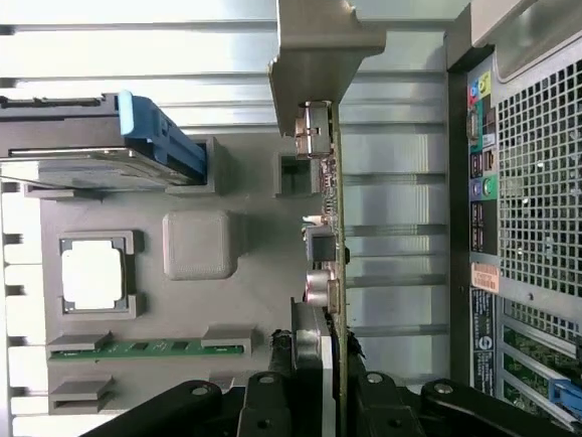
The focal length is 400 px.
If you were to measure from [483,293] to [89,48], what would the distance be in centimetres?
35.3

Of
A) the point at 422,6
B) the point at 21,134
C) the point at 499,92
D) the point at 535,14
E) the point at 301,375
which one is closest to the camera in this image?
the point at 301,375

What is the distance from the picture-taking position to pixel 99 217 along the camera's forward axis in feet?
0.982

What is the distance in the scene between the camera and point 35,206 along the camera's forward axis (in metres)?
0.307

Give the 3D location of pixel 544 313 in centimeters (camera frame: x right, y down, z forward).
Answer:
(14.1, 5.3, 21.4)

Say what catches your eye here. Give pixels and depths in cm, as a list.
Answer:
- gpu (335, 236): 12.5 cm

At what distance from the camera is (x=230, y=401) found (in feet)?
0.339

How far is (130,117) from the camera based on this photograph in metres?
0.142

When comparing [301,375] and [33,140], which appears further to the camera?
[33,140]

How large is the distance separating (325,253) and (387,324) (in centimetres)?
20.2

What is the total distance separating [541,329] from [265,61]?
26.1cm

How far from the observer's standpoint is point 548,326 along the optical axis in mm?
210

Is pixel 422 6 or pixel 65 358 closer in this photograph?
pixel 65 358

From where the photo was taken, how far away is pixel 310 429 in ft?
0.368

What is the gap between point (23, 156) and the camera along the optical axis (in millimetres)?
154

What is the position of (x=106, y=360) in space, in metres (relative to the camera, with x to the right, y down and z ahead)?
(-0.128, 0.099, 0.271)

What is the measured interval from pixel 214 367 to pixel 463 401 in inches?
9.39

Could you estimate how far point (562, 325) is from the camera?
0.198 m
